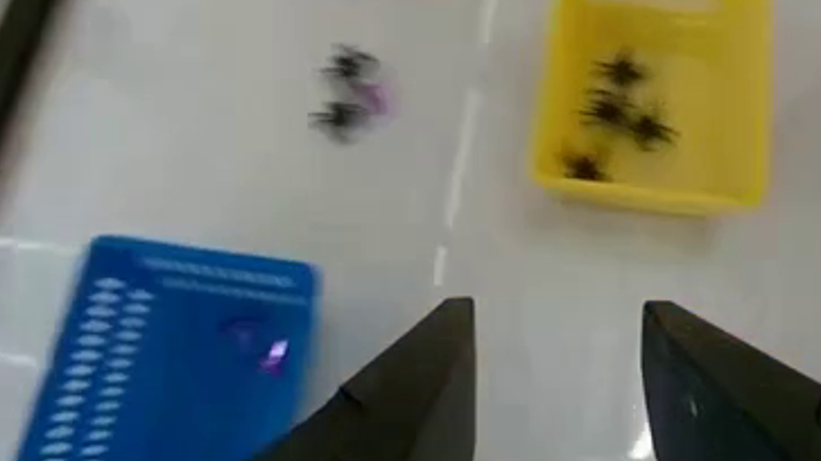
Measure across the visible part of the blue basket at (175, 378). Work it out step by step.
Real span ≈ 11.1 cm
Edge pixels: (55, 356), (297, 391)
Span in pixels = √((297 - 55)² + (391 - 356)²) = 245 px
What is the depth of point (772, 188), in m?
0.408
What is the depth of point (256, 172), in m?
0.416
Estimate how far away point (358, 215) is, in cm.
40.6
